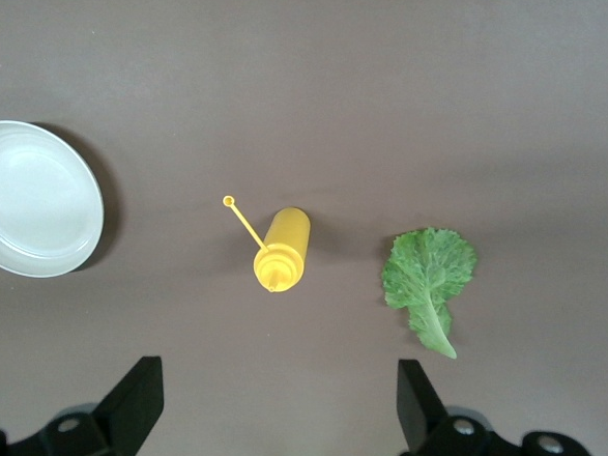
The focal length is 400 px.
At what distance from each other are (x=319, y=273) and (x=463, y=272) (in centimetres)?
18.0

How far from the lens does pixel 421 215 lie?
0.49 m

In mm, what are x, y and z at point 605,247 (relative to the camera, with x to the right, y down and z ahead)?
(375, 24, 488)

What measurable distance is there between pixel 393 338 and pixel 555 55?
15.42 inches

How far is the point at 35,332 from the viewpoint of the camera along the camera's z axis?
58.1 cm

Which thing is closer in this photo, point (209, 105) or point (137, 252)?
point (209, 105)

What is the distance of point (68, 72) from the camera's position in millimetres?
469

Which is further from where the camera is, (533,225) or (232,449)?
(232,449)

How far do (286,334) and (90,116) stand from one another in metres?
0.37

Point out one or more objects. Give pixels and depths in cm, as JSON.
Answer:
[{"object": "lettuce", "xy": [428, 279], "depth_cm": 49.3}]

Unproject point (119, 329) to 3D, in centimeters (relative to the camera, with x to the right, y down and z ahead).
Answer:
(-26.1, 14.3, 57.0)

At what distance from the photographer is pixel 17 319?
0.58m

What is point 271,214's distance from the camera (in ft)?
1.65

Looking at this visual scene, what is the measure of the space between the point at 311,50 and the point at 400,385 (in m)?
0.40

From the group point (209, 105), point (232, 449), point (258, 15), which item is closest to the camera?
point (258, 15)

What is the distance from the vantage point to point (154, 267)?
537 mm

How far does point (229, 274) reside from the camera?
53.3cm

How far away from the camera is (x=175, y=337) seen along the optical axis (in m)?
0.57
